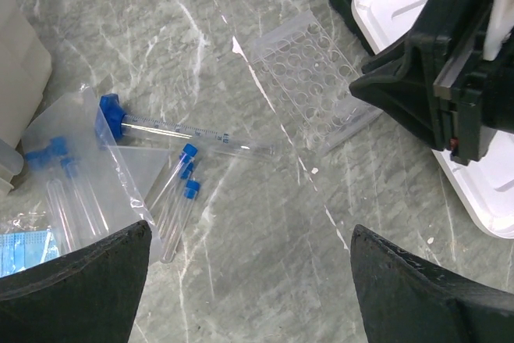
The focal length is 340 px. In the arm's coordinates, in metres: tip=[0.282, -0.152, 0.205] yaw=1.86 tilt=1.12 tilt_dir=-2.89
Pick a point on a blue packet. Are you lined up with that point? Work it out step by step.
Blue packet: at (1, 251)
Where the gripper would land if lowered straight down: (241, 251)
Offset right in the image ~ -0.227 m
Offset up in the image ~ -0.005 m
Image right, in the arm's axes = (cos(yaw), sin(yaw)) = (cos(1.86), sin(1.86)) = (-0.285, 0.958)
Image up, in the arm's axes = (-sin(yaw), cos(yaw)) = (-0.958, -0.285)
Move = offset right * image right + offset up * image up = -0.227 * (-0.285, 0.958) + (-0.005) * (-0.958, -0.285) = (0.069, -0.216) m
New position = tip + move = (0.282, -0.152) + (0.069, -0.216) = (0.351, -0.368) m
Length of the move = sqrt(0.069**2 + (-0.216)**2) = 0.227 m
Lined up (within 0.02 m)? 0.227 >= 0.02, so no
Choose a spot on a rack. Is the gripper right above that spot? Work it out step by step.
Rack: at (301, 73)
Where the gripper would land if lowered straight down: (241, 251)
Offset right in the image ~ 0.061 m
Offset up in the image ~ 0.195 m
Image right, in the arm's axes = (cos(yaw), sin(yaw)) = (cos(1.86), sin(1.86)) = (-0.285, 0.958)
Image up, in the arm's axes = (-sin(yaw), cos(yaw)) = (-0.958, -0.285)
Move = offset right * image right + offset up * image up = 0.061 * (-0.285, 0.958) + 0.195 * (-0.958, -0.285) = (-0.204, 0.003) m
New position = tip + move = (0.282, -0.152) + (-0.204, 0.003) = (0.078, -0.149) m
Length of the move = sqrt((-0.204)**2 + 0.003**2) = 0.204 m
Lined up (within 0.02 m)? 0.204 >= 0.02, so no
